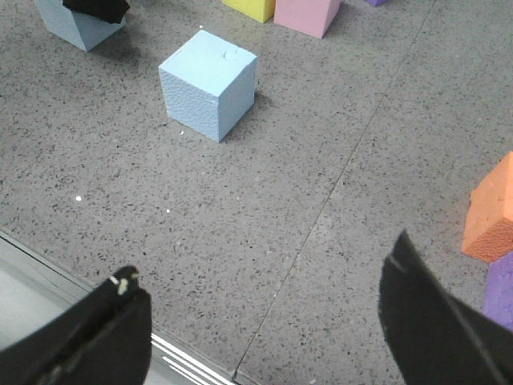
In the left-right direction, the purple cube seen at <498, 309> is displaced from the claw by 16 centimeters right.
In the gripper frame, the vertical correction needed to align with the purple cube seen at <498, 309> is 10 centimeters down.
